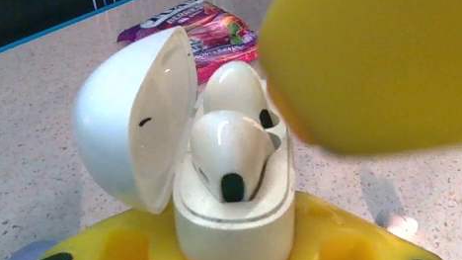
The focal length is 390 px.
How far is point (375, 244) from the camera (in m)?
0.06
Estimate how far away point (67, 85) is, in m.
0.42
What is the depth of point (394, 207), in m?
0.29
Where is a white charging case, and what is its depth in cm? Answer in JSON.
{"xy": [237, 229], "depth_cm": 5.5}
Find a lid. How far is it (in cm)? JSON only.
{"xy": [131, 121], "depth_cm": 5.8}
